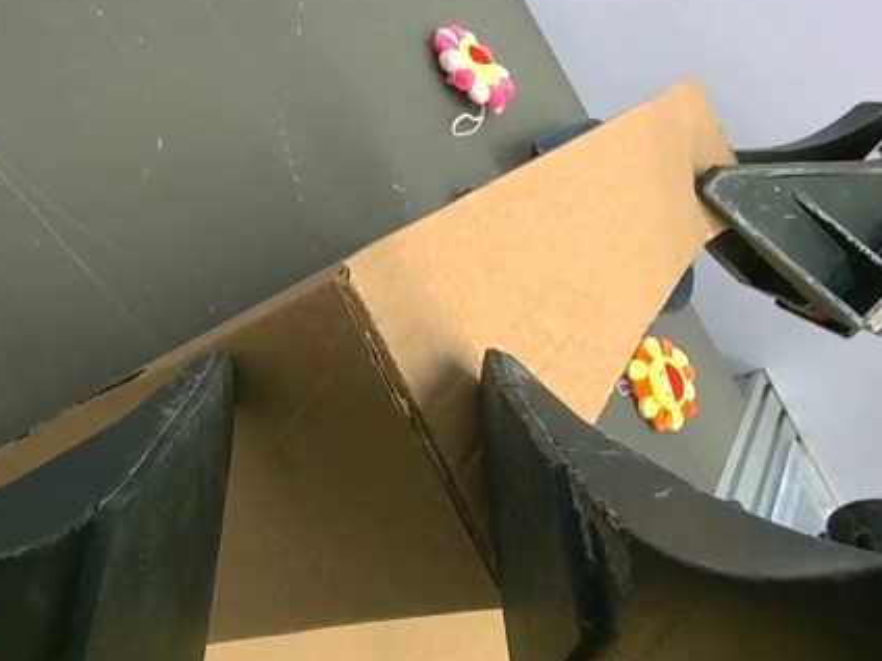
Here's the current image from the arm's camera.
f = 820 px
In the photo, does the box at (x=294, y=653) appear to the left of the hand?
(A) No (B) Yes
(B)
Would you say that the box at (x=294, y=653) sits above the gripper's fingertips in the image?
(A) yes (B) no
(B)
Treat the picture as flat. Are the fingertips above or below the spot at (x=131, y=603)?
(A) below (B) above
(B)
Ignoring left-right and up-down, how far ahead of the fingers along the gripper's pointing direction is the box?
7 millimetres
